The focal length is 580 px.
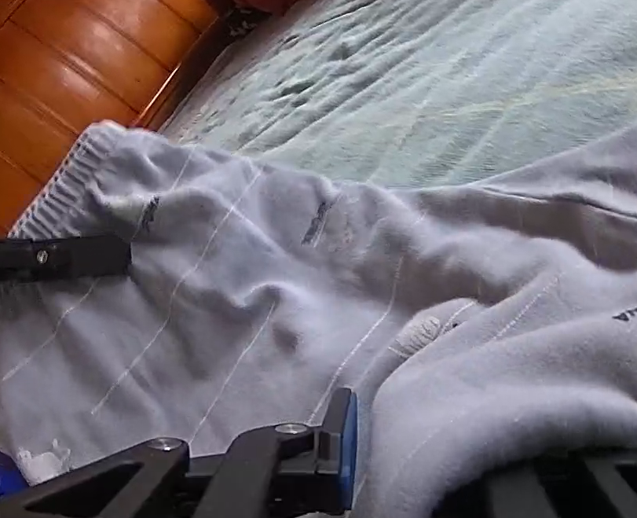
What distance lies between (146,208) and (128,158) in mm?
54

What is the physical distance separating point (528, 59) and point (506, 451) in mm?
252

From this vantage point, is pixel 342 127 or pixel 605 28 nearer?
pixel 605 28

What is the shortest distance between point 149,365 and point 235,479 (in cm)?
15.0

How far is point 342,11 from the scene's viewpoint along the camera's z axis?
0.665 metres

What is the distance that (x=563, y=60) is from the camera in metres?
0.251

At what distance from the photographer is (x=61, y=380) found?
23.4cm

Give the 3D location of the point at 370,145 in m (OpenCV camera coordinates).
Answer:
(0.031, -0.070, 0.356)

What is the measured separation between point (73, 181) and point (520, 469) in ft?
0.843

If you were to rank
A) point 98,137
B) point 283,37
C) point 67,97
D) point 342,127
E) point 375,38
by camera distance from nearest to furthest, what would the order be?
point 98,137, point 342,127, point 375,38, point 283,37, point 67,97

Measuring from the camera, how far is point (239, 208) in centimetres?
22.7

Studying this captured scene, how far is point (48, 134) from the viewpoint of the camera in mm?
1118

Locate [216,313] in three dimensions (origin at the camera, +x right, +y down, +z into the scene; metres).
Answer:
(-0.037, 0.019, 0.210)

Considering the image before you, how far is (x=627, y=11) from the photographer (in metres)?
0.232

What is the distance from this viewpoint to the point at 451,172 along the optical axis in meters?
0.268

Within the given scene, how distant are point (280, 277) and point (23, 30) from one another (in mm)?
1216

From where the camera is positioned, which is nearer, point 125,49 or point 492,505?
point 492,505

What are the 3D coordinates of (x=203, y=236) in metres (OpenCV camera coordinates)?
(-0.045, -0.009, 0.224)

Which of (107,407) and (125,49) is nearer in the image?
(107,407)

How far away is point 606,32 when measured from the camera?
0.235 metres

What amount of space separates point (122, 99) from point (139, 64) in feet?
0.299

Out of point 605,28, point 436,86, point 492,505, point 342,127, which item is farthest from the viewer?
point 342,127

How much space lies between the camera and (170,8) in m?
1.253
